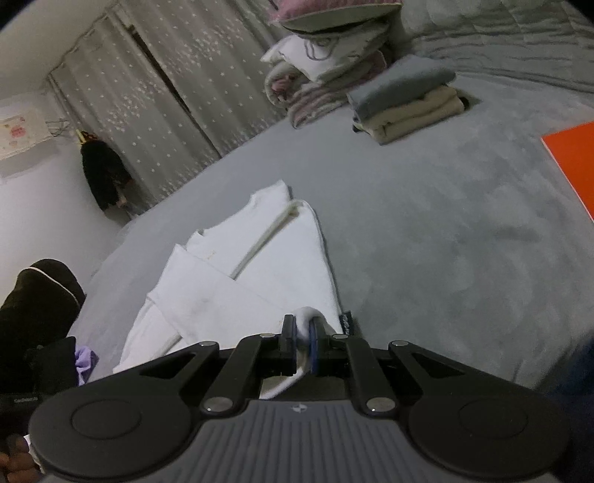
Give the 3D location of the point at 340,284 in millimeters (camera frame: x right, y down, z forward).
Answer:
(36, 23, 245)

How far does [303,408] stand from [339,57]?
1.012m

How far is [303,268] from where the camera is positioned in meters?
0.280

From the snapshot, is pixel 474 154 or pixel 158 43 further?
pixel 158 43

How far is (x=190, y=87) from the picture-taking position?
2.061m

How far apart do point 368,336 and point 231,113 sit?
257.7 cm

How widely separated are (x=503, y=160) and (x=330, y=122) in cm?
64.2

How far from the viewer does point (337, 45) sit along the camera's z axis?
747mm

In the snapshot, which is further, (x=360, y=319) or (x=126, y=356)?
(x=126, y=356)

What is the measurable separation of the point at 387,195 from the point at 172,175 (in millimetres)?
2682

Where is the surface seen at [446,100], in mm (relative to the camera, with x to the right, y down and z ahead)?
(257, -278, 381)

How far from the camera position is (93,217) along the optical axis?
217.2 cm

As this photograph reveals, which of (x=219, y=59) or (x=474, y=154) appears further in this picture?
(x=219, y=59)

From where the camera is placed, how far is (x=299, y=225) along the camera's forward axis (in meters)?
0.356

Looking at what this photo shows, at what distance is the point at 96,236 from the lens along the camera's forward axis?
7.006 feet

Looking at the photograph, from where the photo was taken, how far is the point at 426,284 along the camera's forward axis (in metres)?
0.193

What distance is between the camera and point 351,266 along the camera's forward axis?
25.6 cm

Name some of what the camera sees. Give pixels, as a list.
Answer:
- orange sheet (574,164)
